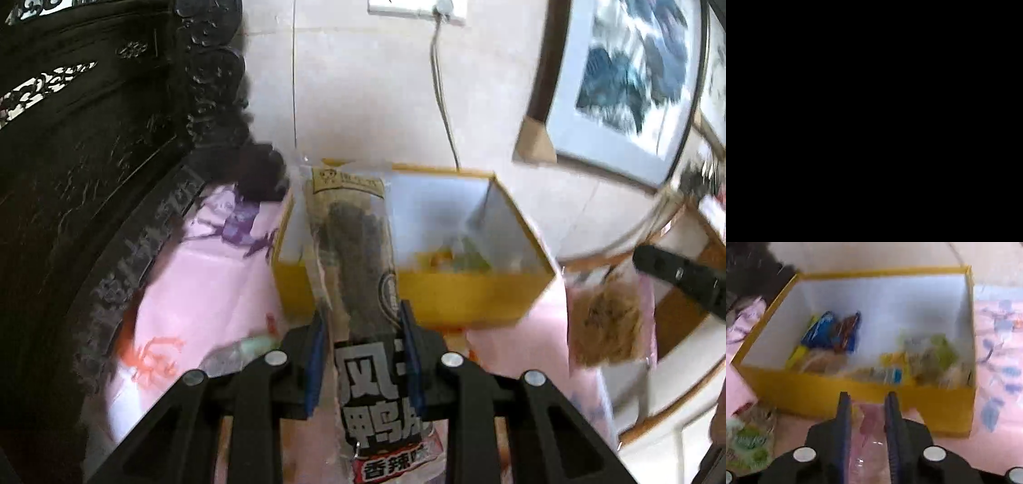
<question>Along the viewing direction, how far away is the green pack near (746, 442)? Reply in plain English.</question>
<answer>The distance between the lens and the green pack near (746, 442) is 38.9 cm.</answer>
<question>Taking depth into account, what's the distance between the yellow box near (873, 392) and the green pack near (746, 442)? Reply in plain English.</question>
<answer>A string stretched from the yellow box near (873, 392) to the green pack near (746, 442) would measure 23.1 cm.</answer>
<question>Any idea how far the point at (873, 264) is from the point at (888, 333)? Reply in plain English.</question>
<answer>In the real scene, the point at (873, 264) and the point at (888, 333) are separated by 18.5 cm, point to point.</answer>
